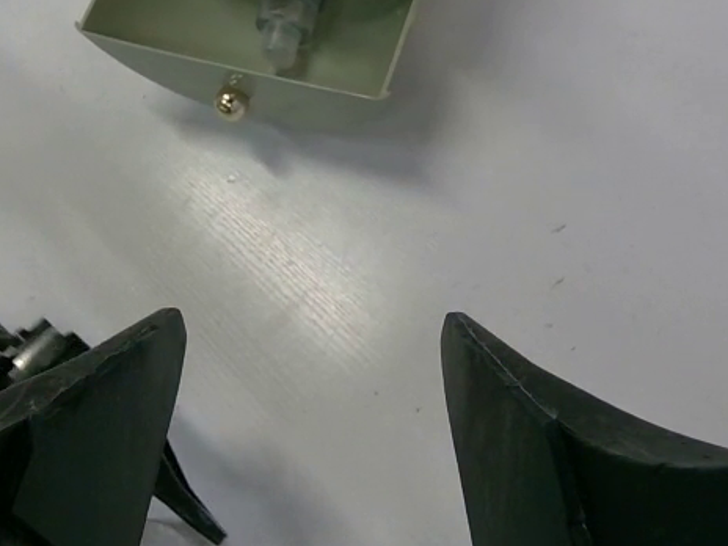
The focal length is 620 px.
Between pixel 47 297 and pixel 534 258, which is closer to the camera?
pixel 534 258

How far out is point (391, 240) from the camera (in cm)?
42.6

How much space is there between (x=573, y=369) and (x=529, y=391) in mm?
316

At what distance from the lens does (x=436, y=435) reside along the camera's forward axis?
0.392 meters

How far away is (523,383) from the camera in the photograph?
0.327 feet

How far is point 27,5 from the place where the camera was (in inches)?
20.35

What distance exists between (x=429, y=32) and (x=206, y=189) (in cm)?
20.5

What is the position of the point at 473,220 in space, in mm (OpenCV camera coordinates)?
(74, -36, 422)

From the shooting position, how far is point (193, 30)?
0.442 m

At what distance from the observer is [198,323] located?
16.87 inches

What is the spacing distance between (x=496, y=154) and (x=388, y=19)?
0.121 meters

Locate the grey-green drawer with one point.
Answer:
(157, 38)

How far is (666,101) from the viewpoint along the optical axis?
425mm

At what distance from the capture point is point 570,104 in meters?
0.433

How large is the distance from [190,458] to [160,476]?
0.166m

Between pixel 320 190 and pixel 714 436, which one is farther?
pixel 320 190

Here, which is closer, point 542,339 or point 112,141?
point 542,339

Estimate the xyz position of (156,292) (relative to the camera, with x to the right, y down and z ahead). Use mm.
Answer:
(-150, 14, 438)
